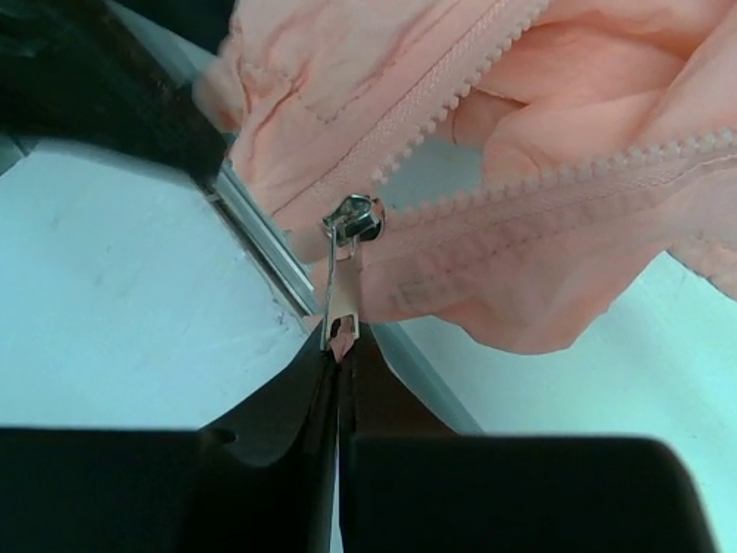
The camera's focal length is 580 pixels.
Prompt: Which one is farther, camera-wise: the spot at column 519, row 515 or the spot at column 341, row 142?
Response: The spot at column 341, row 142.

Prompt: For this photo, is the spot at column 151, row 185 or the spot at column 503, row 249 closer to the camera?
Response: The spot at column 503, row 249.

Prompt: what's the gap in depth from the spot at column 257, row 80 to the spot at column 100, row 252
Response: 21.8cm.

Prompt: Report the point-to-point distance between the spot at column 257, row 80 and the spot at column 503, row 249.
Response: 6.1cm.

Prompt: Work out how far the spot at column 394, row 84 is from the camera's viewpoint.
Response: 10.9cm.

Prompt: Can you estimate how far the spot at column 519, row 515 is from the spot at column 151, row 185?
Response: 31.0cm.

